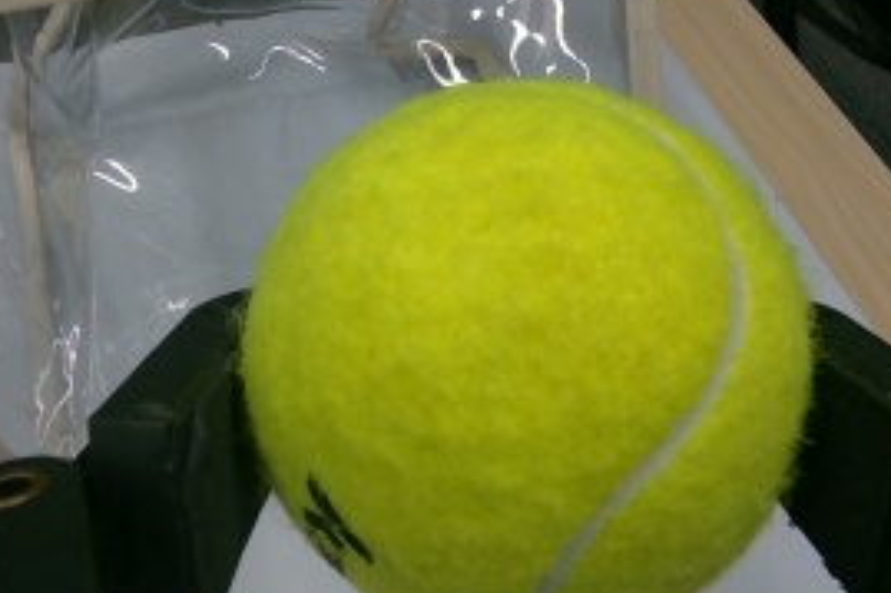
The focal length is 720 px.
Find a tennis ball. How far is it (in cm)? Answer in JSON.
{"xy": [524, 332], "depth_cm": 6.2}
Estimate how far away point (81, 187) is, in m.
0.337
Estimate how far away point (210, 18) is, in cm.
38.8
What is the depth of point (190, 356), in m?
0.080
